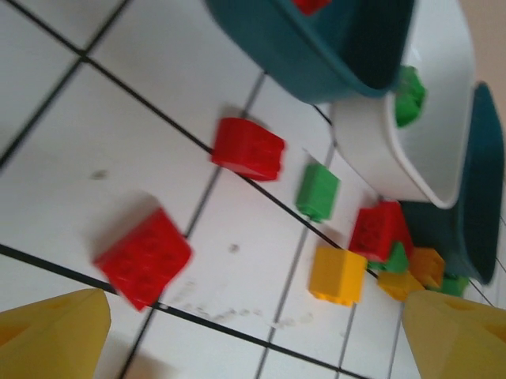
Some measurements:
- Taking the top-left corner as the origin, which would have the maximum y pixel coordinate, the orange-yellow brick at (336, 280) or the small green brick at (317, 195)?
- the orange-yellow brick
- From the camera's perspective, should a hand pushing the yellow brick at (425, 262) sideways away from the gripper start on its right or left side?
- left
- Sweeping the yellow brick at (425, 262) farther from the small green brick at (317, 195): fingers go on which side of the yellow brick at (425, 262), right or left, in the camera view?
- left
